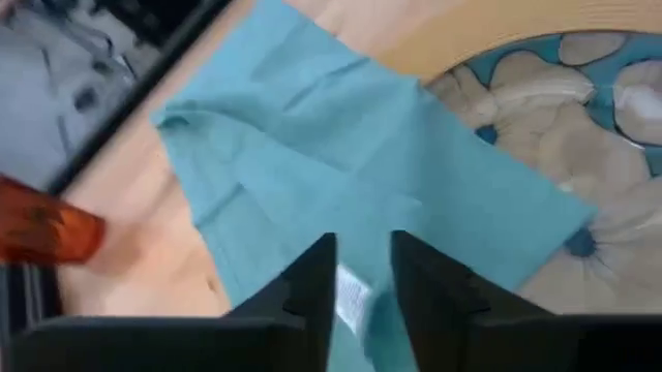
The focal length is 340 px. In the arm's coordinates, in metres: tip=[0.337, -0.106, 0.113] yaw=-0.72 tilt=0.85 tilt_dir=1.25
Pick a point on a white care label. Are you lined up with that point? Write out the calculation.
White care label: pixel (353, 290)
Where the gripper would land, going straight down: (427, 291)
Gap right in the picture ≈ -0.037 m
Gap up in the picture ≈ -0.002 m
Picture right, in the arm's axes = (cos(yaw), sin(yaw)) = (cos(-0.72), sin(-0.72)) = (0.752, -0.659)
Picture up, in the arm's axes = (-sin(yaw), cos(yaw)) = (0.659, 0.752)
Move = gap right * picture right + gap up * picture up = -0.037 * (0.752, -0.659) + (-0.002) * (0.659, 0.752) = (-0.029, 0.023) m
Target = tip + move = (0.337, -0.106) + (-0.029, 0.023) = (0.308, -0.083) m
Length of the move = sqrt((-0.029)^2 + 0.023^2) = 0.037 m
Lined up (within 0.02 m)? 0.037 >= 0.02, so no
